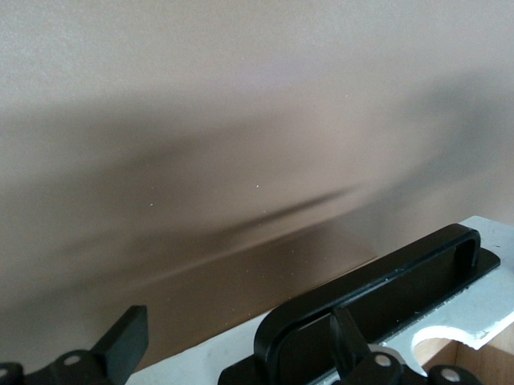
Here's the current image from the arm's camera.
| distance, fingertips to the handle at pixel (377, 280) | 7.8 centimeters |
